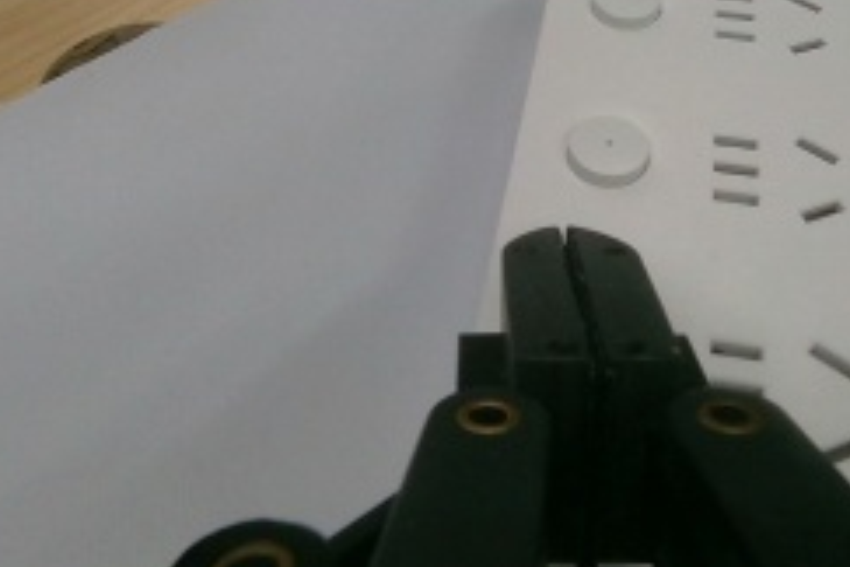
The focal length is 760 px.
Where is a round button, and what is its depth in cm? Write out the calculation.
Location: (606, 141)
Edge pixels: (568, 152), (648, 152)
Apparent size = 648 − 568 = 80 px
Actual size ≈ 1.4 cm
Depth = focal length × actual size ÷ apparent size = 760 × 1.4 ÷ 80 = 13.3 cm
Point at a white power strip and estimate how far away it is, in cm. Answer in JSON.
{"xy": [704, 141], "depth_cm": 13.4}
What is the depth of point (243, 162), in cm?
17.4
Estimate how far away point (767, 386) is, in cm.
10.7
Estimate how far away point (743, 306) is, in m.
0.12
